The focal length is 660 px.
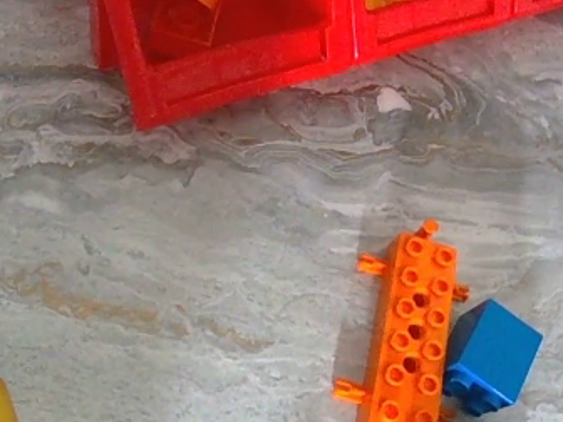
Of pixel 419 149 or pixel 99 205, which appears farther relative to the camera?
pixel 419 149

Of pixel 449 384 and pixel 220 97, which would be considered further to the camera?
pixel 220 97

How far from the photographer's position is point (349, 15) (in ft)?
1.11

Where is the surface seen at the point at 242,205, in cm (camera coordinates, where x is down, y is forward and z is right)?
(-0.3, 33.7, -1.9)

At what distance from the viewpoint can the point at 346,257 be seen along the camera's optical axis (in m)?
0.34

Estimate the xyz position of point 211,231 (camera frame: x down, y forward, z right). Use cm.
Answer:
(1.0, 32.8, -3.4)

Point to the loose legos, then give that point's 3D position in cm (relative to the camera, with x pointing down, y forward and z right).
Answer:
(409,334), at (5.7, 30.5, 6.0)

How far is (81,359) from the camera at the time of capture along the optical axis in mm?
291

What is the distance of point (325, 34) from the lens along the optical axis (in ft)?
1.11

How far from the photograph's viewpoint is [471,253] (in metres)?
0.35

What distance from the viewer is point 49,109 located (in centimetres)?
33.5

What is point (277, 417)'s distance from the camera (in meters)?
0.30

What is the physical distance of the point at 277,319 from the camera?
0.32 meters

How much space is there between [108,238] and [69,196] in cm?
2.8

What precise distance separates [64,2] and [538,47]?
30.5 centimetres

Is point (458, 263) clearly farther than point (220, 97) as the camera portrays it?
Yes

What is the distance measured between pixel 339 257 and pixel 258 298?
1.88 inches

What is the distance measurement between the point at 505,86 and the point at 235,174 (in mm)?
192
